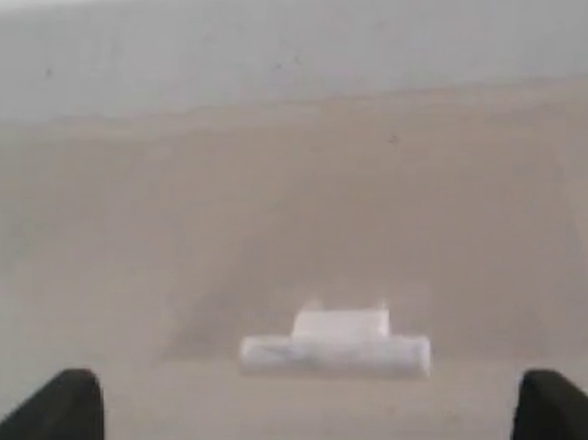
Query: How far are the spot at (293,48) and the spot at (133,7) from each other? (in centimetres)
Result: 2.5 centimetres
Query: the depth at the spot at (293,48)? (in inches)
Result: 4.6 inches
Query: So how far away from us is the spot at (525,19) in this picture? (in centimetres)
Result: 10.9 centimetres
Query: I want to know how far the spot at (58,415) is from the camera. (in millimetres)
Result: 100 millimetres
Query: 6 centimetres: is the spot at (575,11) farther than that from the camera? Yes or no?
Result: yes
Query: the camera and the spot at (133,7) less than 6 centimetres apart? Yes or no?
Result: no
